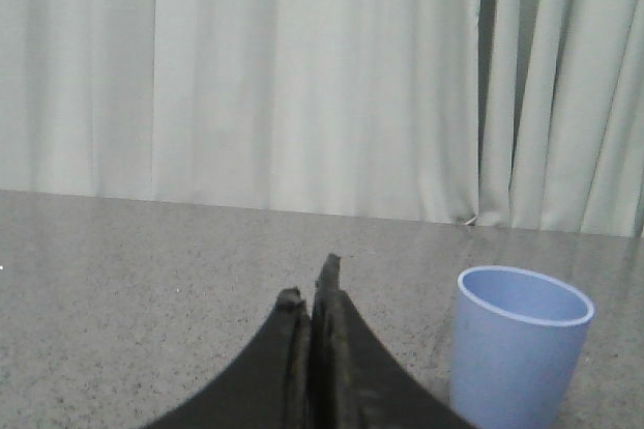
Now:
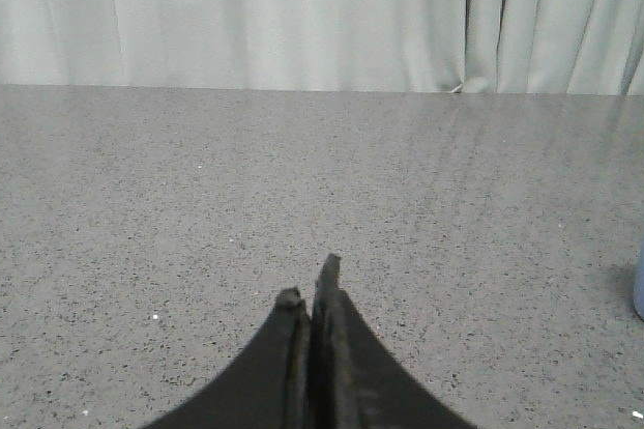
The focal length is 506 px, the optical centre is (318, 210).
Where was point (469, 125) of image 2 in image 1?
[485, 255]
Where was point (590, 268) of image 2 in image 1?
[624, 405]
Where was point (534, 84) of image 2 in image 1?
[548, 222]
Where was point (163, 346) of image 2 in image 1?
out of view
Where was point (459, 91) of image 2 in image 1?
[473, 224]
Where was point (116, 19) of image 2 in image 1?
[152, 139]
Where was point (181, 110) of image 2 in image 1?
[202, 224]
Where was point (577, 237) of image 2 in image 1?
[607, 373]
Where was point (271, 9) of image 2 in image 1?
[296, 139]
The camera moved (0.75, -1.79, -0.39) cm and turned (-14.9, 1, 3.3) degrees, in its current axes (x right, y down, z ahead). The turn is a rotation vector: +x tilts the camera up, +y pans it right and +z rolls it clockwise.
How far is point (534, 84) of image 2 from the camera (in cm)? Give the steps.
Match in image 1: (548, 222)
Lens distortion: small
Corrected for the turn = (548, 222) rotated by (14.9, -1, -3.3) degrees = (541, 75)
Shift in y = 75 − 84 = -9 px, too small to triangulate
Depth by eye ≈ 83.0 cm
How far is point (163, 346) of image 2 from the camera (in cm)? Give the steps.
Match in image 1: out of view, so can't triangulate
Depth by eye ≈ 33.2 cm
